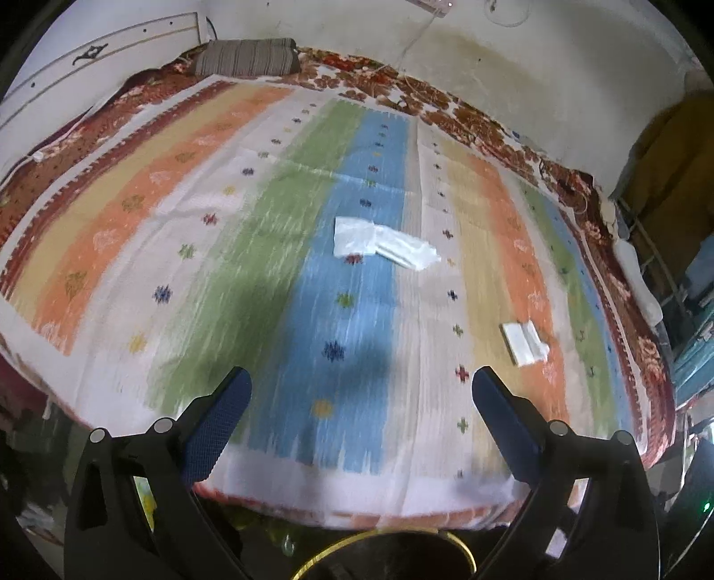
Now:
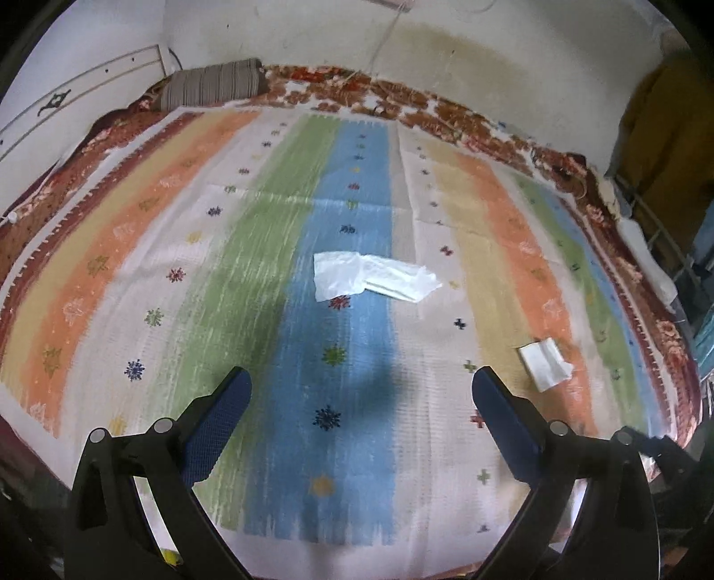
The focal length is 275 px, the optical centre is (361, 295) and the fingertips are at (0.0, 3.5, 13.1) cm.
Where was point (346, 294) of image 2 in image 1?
[360, 253]
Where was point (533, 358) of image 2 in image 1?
[514, 335]
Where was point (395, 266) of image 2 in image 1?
[402, 238]
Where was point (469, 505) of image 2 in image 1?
[448, 449]
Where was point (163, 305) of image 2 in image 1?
[196, 242]
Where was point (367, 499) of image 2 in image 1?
[361, 427]
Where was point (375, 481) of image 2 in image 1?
[369, 411]
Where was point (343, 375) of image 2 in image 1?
[352, 316]
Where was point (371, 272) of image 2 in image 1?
[383, 239]
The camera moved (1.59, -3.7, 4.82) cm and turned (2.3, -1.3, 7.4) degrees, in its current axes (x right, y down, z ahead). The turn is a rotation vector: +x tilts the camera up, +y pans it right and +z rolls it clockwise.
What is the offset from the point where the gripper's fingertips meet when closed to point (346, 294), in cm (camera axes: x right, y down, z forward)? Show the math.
Same point in image 1: (360, 253)
Lens distortion: small
With the camera's turn undone = (360, 253) rotated by (-2.3, 1.3, -7.4) degrees = (362, 264)
Parallax in y = 264 - 294 = -30 px
Pixels from centre = 264 - 295 = -31 px
Depth = (focal length * move down - pixels from centre * move ahead) / parallax = (275 * (-3.7) - (-31) * 4.82) / (-30) = (-1017.5 - (-149.42)) / (-30) = -868.08 / (-30) = 28.9 cm
Right of the camera = (x - centre x) * depth / focal length = (346 - 361) * 28.9 / 275 = -1.6 cm
Down from the camera = (y - centre y) * depth / focal length = (294 - 295) * 28.9 / 275 = -0.1 cm
From the fingertips = (right, down, depth) - fingertips = (-1.6, -0.1, 28.9) - (0.0, 3.5, 13.1) = (-1.6, -3.6, 15.8) cm
Between the fingers? no
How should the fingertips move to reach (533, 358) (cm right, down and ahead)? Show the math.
Same point in image 1: (514, 335)
Lens distortion: too large to triangulate
Depth by eye ≈ 28.7 cm
Right of the camera ≈ 21.5 cm
Down from the camera ≈ 7.9 cm
From the fingertips = (right, down, depth) - fingertips = (21.5, 7.9, 28.7) - (0.0, 3.5, 13.1) = (21.5, 4.4, 15.6) cm
Between the fingers? no
